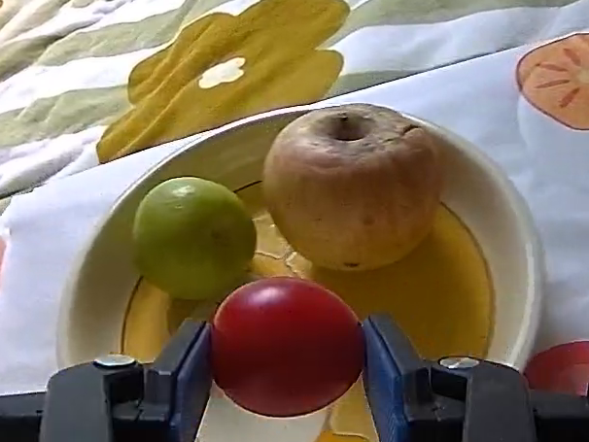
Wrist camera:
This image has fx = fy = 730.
Q: Would denying that the brown apple is to the left of the green fruit located at (195, 235) be a mistake?
A: no
Q: In top-left-origin pixel coordinates, is the y of the brown apple minus the y of the small red tomato located at (288, 349) positive or negative?
A: negative
Q: If the robot finishes with the green fruit located at (195, 235) and moves on to the brown apple, is its sideways motion in the image to the left or right?
A: right
Q: If you cropped rows off the bottom of the photo one at a time, which of the small red tomato located at (288, 349) or the brown apple would disappear first?
A: the small red tomato
Q: Suppose one were moved onto the camera's line of sight to the other, both keeping their distances. Which of the brown apple or the small red tomato located at (288, 349) would do the blocking?
A: the small red tomato
